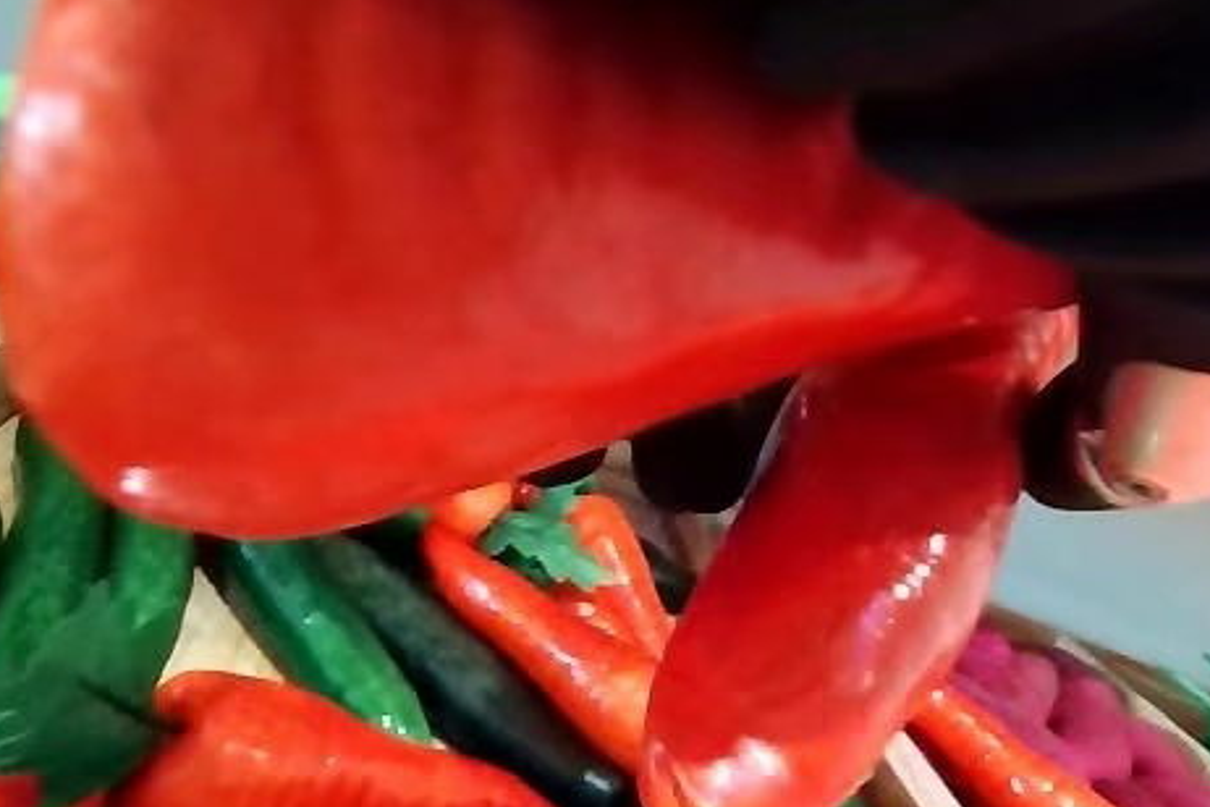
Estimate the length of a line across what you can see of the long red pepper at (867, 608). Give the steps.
True size ≈ 2.9 cm
Opposite edges: (729, 533), (950, 654)
Apparent size = √((950 − 729)² + (654 − 533)²) = 252 px
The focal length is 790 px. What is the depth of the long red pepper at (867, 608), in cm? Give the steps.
Distance = focal length × true size ÷ apparent size = 790 × 2.9 ÷ 252 = 9.1 cm
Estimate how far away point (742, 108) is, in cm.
6.1
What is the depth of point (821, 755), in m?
0.085
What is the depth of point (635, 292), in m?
0.065
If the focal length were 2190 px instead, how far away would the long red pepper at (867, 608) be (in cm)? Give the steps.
Distance = focal length × true size ÷ apparent size = 2190 × 2.9 ÷ 252 = 25.2 cm
